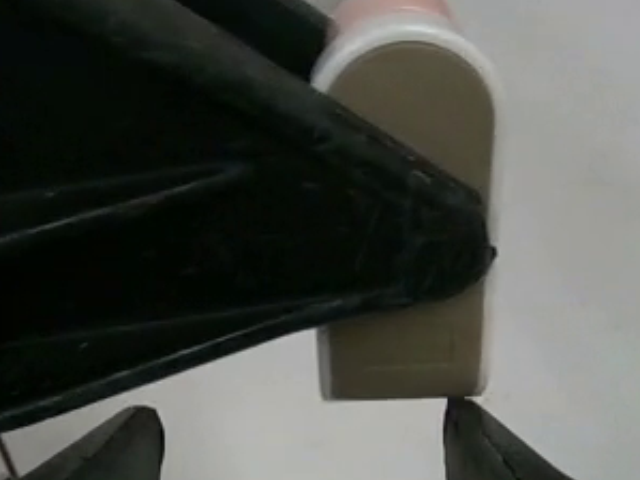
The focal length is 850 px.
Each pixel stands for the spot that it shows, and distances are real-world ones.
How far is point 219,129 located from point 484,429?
5.7cm

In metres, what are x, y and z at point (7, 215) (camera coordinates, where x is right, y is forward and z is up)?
(-0.037, 0.100, 0.003)

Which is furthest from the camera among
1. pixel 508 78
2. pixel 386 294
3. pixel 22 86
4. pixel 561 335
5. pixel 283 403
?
pixel 508 78

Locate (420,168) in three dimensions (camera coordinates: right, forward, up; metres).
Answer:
(0.013, 0.113, 0.009)

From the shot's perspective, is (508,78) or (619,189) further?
(508,78)

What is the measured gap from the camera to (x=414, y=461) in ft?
1.427

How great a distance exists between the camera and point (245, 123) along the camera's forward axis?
103 millimetres

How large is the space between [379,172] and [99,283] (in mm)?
39

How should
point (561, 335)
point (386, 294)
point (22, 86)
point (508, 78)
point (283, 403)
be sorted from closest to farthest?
point (22, 86) → point (386, 294) → point (561, 335) → point (283, 403) → point (508, 78)

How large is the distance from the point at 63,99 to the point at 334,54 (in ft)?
0.117

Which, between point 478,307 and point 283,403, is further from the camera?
point 283,403

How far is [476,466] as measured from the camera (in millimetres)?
113

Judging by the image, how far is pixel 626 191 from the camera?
488 millimetres

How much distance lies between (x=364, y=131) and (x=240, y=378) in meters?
0.404

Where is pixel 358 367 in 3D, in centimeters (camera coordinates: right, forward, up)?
(0.6, 13.1, -2.0)

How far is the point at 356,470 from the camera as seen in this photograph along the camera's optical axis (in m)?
0.442

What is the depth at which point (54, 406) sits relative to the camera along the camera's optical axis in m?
0.108

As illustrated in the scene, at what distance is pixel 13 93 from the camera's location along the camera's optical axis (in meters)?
0.096

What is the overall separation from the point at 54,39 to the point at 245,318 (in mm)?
43

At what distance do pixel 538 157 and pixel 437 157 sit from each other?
1.385 ft

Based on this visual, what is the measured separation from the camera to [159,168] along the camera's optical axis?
0.341 ft

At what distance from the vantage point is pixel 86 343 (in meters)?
0.113

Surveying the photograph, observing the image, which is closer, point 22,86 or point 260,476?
point 22,86
